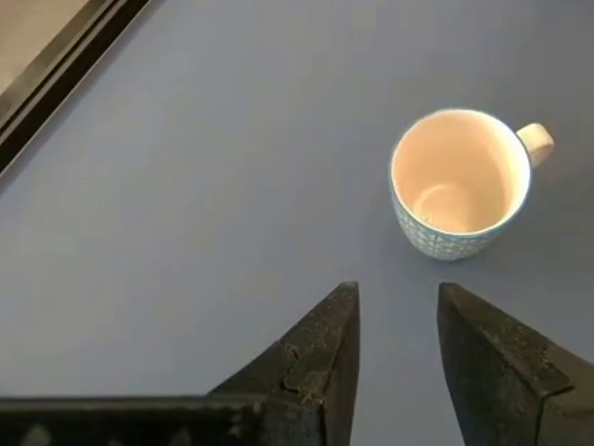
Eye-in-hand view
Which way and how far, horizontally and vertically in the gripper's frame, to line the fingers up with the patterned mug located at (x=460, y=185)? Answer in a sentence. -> To line the gripper up with the patterned mug located at (x=460, y=185) in its own frame, it should move 7.0 cm right and 4.2 cm down.
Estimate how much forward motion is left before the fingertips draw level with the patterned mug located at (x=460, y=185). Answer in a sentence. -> For the fingertips to be even with the patterned mug located at (x=460, y=185), the arm must advance 25.4 cm.
